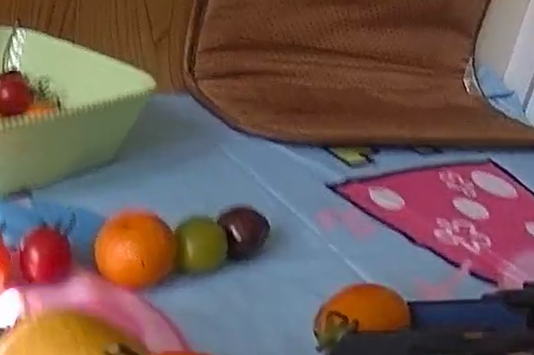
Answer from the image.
1. Is the small orange fruit seen at x=136, y=241 over 3 inches wide?
no
2. Which horizontal direction must the small orange fruit seen at x=136, y=241 itself travel to be centred in the picture?
right
